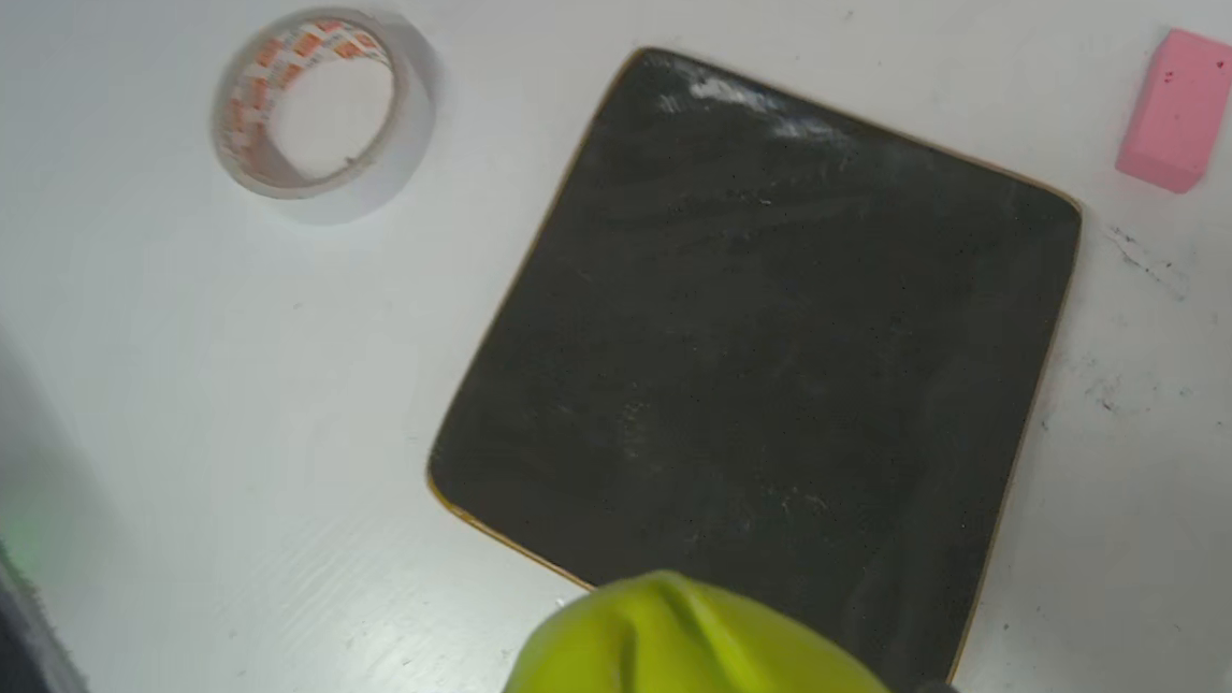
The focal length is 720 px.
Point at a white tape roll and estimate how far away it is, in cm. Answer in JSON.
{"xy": [321, 39], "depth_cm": 33.9}
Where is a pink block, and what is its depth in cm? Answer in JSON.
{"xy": [1180, 110], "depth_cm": 29.3}
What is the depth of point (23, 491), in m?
0.31
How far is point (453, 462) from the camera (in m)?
0.28
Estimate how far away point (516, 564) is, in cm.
27.7
